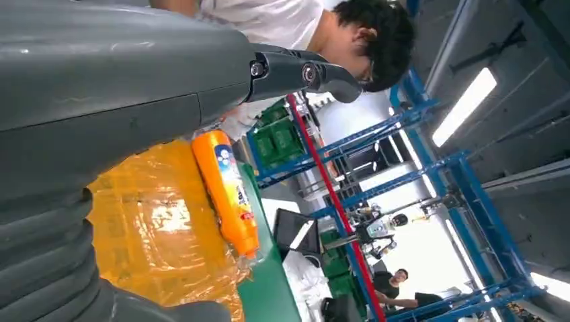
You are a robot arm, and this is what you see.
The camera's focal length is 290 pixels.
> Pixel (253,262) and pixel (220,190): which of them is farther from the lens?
I'd go with pixel (253,262).
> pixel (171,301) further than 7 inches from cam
Yep
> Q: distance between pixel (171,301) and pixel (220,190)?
About 9.2 inches apart.
